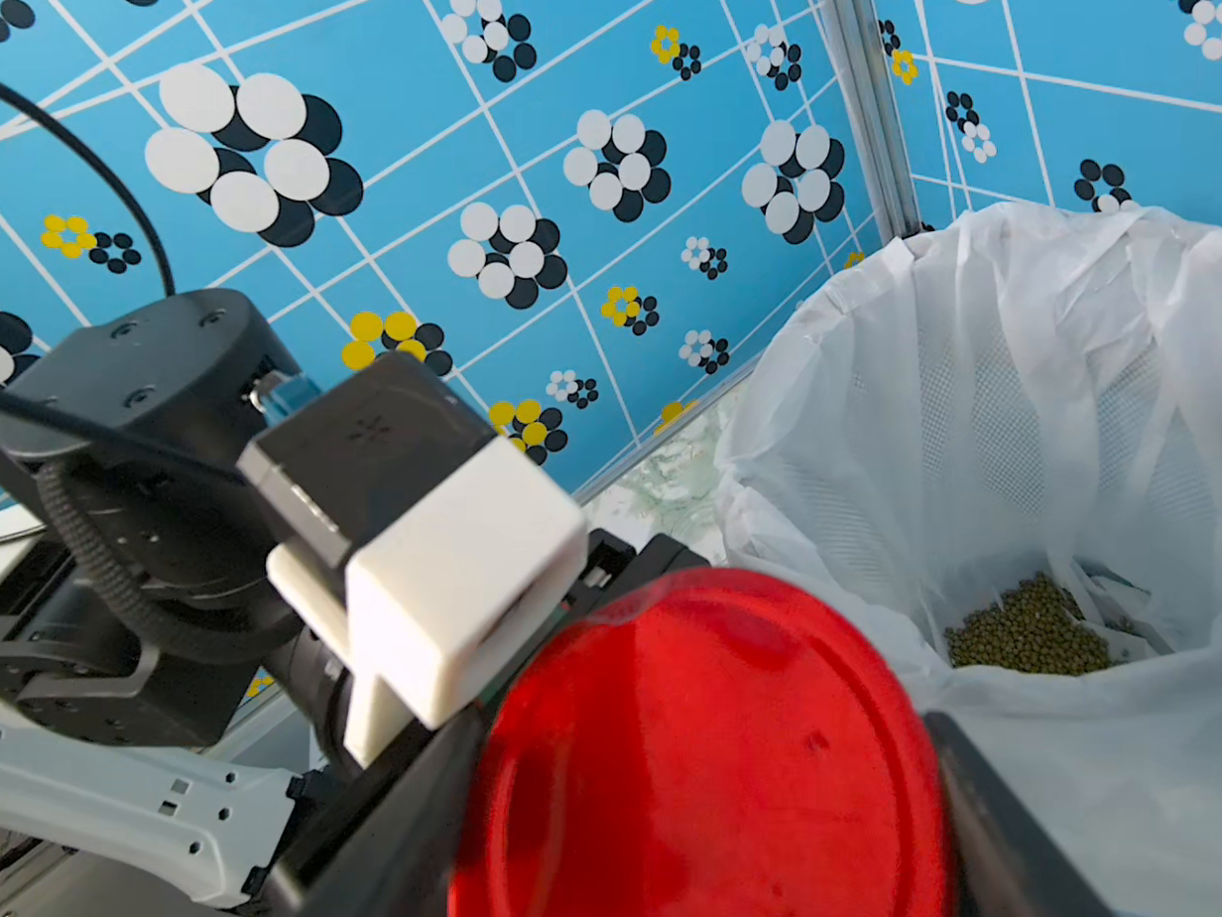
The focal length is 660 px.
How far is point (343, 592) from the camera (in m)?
0.097
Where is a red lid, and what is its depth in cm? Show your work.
Pixel: (704, 827)
Edge pixels: (476, 776), (936, 776)
Apparent span = 936 - 476 = 460 px
Actual span ≈ 5.1 cm
Depth = focal length · actual span / apparent span = 660 · 5.1 / 460 = 7.3 cm
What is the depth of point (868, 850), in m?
0.068
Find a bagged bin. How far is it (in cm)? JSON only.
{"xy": [1088, 397], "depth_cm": 36.0}
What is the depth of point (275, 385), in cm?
16.9
